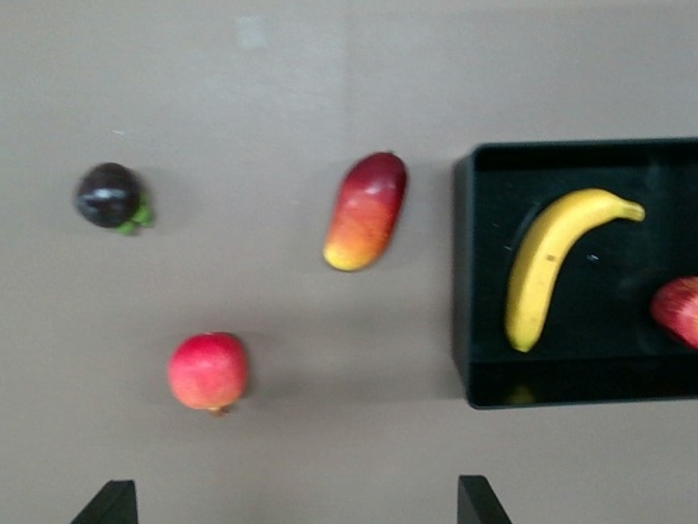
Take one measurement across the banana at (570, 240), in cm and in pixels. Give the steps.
Physical span ≈ 15.9 cm
Opposite edges: (504, 317), (611, 194)
Apparent span = √((611 - 504)² + (317 - 194)²) = 163 px
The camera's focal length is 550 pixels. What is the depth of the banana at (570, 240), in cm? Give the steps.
Distance from the camera = focal length × physical span / apparent span = 550 × 15.9 / 163 = 53.7 cm
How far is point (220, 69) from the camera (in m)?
0.53
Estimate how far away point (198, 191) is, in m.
0.55
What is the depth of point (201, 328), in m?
0.58
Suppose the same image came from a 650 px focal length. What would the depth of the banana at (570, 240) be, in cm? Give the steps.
Distance from the camera = focal length × physical span / apparent span = 650 × 15.9 / 163 = 63.4 cm
